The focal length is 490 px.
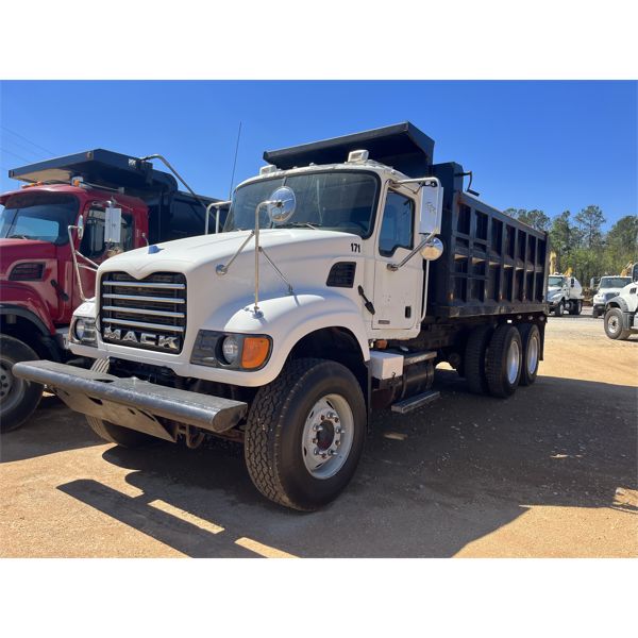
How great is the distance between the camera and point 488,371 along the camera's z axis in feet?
23.9

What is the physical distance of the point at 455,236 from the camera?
5758mm

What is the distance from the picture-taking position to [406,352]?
5.17 m

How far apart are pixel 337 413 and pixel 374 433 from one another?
5.95 feet

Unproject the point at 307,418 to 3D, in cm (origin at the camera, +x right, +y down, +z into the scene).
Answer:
(-8, 68, 335)

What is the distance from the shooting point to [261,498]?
12.1 feet

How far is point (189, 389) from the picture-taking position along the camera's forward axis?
346 cm

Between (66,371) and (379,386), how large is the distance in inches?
99.3

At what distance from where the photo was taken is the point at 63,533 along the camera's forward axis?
308 cm

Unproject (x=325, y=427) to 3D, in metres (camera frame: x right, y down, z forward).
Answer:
(0.05, 0.81, 3.62)

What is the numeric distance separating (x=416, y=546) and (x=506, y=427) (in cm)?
328

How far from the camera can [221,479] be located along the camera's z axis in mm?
4020

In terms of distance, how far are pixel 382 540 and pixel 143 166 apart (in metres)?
6.01

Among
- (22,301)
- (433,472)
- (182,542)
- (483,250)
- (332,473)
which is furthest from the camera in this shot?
(483,250)

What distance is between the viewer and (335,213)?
4.41 meters

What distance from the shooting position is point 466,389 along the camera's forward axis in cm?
794

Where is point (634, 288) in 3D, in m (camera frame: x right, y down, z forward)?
(10.53, -1.01, 16.25)

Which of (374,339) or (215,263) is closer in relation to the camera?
(215,263)

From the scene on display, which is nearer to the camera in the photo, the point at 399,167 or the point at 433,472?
the point at 433,472

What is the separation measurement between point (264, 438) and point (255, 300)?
90cm

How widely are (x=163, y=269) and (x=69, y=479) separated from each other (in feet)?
6.43

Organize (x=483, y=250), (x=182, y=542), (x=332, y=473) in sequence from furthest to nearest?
(x=483, y=250)
(x=332, y=473)
(x=182, y=542)

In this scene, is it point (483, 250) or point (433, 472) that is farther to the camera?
point (483, 250)
